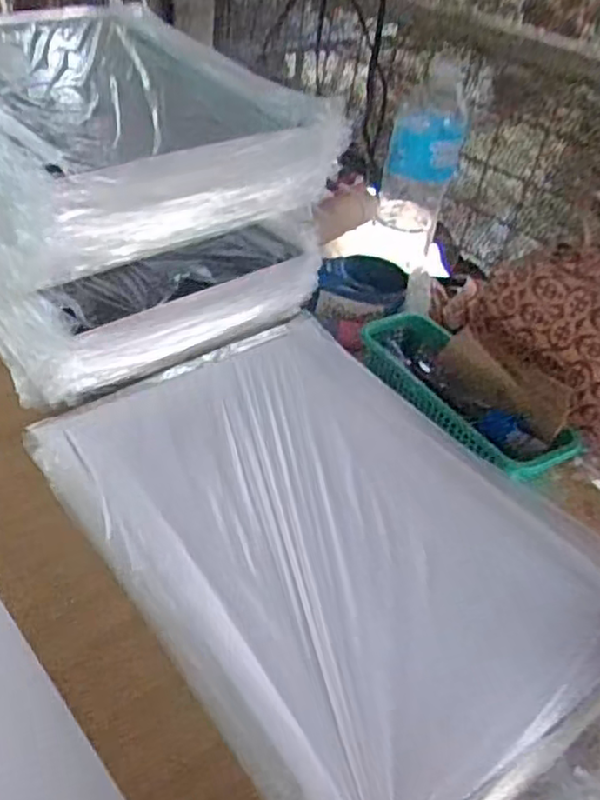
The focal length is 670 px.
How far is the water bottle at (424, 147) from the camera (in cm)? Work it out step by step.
Edges: (448, 61), (403, 232)
True size ≈ 20.8 cm
Size in pixels = √((448 - 403)² + (232 - 61)²) = 177 px
Depth = focal length × true size / size in pixels = 670 × 20.8 / 177 = 78.7 cm
